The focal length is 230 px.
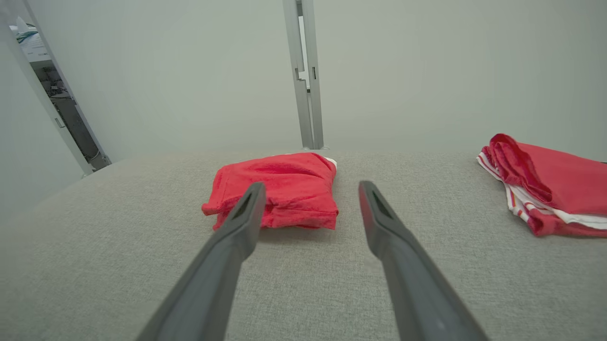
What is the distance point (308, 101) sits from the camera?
2.505 feet

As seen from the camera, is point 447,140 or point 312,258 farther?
point 447,140

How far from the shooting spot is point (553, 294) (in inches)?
7.31

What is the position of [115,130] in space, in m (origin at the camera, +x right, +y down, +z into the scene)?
(-0.841, -0.176, 1.028)

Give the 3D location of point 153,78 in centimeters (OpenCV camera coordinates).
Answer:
(-55.5, -33.8, 85.5)

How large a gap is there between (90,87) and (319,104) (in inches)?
38.24

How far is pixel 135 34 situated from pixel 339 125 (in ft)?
2.534

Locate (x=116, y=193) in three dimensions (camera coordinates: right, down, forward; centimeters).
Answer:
(-34.8, 4.4, 42.7)

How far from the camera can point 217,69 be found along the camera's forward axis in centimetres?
78.0

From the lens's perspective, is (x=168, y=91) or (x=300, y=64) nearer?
(x=300, y=64)

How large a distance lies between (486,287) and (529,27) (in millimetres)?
684

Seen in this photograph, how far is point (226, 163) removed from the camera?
0.480m

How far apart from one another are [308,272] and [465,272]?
0.147 m

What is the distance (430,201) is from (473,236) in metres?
0.065

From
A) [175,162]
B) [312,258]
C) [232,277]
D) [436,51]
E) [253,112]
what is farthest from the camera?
[253,112]

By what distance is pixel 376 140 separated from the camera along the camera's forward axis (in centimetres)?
77.2

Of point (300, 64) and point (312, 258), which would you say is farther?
point (300, 64)

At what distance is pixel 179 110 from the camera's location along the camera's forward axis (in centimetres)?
89.8

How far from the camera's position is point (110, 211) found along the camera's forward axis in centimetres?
37.3

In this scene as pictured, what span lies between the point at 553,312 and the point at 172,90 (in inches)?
41.47

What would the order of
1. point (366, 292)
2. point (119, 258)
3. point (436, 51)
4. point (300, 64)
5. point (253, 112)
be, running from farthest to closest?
point (253, 112)
point (300, 64)
point (436, 51)
point (119, 258)
point (366, 292)

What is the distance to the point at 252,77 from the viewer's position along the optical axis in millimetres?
766

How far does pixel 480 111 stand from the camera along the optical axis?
65.4 cm
